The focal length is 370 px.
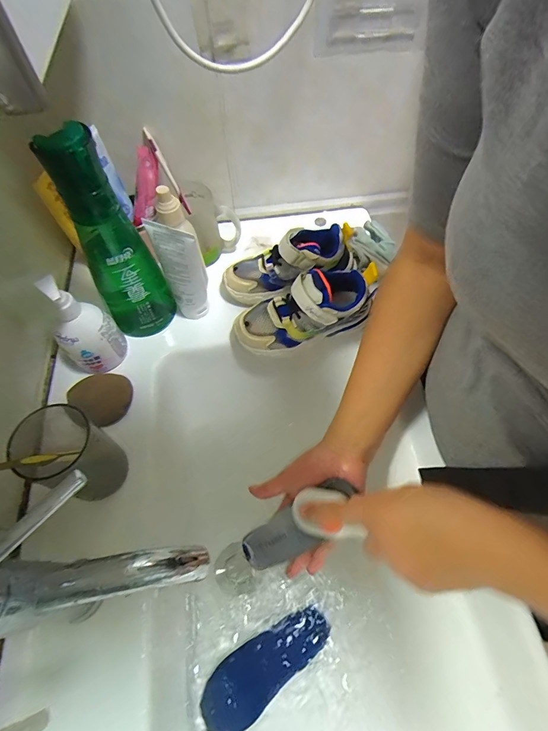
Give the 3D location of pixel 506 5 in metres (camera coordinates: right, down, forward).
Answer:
(0.094, -0.146, 0.148)

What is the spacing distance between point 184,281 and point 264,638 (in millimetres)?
428

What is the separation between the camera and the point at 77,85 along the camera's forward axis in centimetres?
35.2

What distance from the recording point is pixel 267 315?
0.464m

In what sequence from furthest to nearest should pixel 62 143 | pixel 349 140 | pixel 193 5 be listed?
pixel 349 140 > pixel 193 5 > pixel 62 143

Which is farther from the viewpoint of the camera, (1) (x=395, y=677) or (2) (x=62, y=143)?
(1) (x=395, y=677)

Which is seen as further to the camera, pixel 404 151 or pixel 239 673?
pixel 404 151

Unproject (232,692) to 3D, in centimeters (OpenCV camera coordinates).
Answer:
(-4.5, 35.2, 39.4)

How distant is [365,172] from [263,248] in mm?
196

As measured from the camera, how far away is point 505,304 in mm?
170

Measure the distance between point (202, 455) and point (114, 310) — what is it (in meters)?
0.230

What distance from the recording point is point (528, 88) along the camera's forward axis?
0.151m

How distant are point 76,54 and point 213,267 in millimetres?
277

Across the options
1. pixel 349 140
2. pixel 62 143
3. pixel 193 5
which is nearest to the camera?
pixel 62 143

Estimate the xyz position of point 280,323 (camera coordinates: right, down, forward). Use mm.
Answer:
(9, -53, 459)

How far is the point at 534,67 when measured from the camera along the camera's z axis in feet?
0.484

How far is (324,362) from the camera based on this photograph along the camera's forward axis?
52.0 centimetres

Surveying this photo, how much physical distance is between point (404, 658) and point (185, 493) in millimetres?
313

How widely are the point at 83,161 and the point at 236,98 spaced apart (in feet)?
0.859

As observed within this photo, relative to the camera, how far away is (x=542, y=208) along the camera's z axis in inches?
5.89

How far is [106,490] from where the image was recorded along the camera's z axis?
1.290ft

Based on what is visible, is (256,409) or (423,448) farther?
(256,409)

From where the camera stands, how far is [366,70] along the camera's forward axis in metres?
0.452
